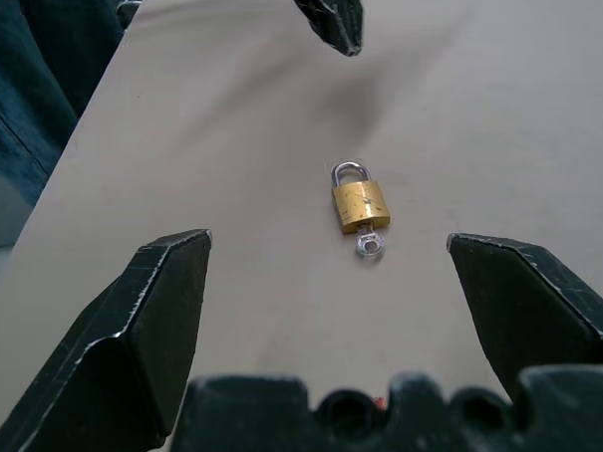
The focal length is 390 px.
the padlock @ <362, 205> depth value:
18 cm
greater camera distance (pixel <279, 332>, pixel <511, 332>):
pixel <279, 332>
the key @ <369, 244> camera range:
18 cm
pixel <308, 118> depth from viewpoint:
23 cm
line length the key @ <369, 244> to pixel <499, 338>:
10 cm
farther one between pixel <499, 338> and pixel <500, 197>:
pixel <500, 197>
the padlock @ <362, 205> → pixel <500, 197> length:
7 cm
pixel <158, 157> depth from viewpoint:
23 cm
